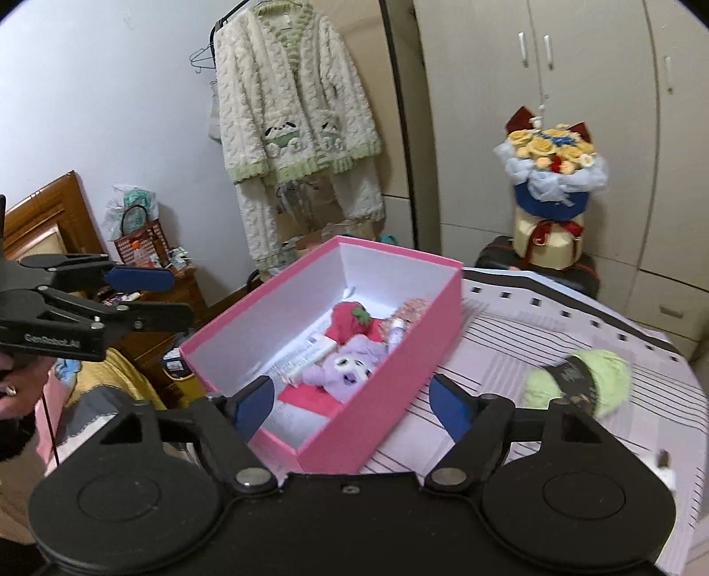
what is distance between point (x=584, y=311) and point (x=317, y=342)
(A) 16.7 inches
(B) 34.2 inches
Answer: A
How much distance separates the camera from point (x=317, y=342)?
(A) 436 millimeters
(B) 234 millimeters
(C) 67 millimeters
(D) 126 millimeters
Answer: A
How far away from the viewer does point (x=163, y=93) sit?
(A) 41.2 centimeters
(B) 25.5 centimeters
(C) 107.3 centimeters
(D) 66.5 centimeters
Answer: C
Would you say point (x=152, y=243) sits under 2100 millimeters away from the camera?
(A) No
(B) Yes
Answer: B
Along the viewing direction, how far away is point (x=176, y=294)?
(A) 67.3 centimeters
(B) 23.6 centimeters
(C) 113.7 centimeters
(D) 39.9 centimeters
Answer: C
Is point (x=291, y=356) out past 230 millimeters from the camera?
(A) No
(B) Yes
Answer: B
